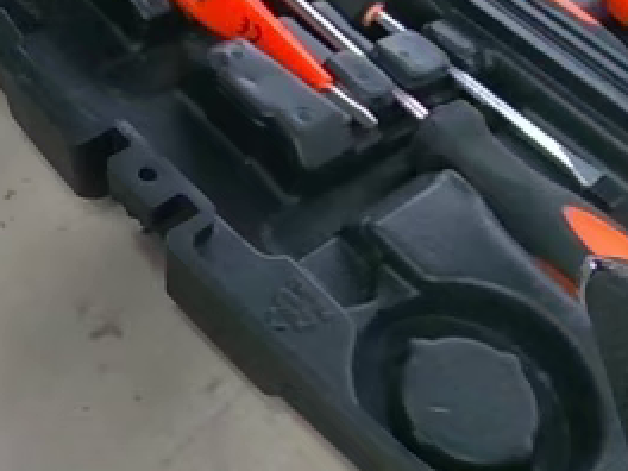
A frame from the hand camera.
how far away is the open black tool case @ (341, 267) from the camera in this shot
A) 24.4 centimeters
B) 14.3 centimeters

A

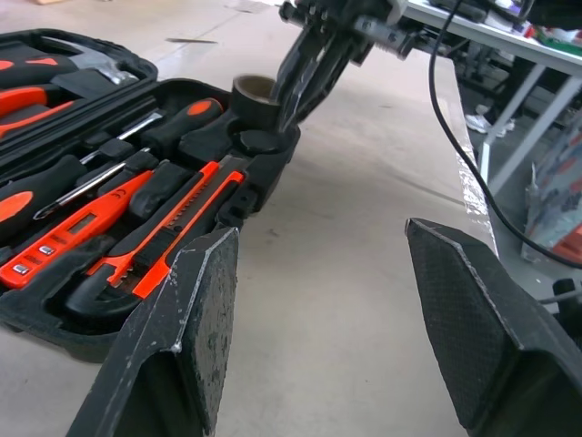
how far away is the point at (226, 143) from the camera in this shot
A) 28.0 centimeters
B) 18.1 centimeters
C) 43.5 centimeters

A

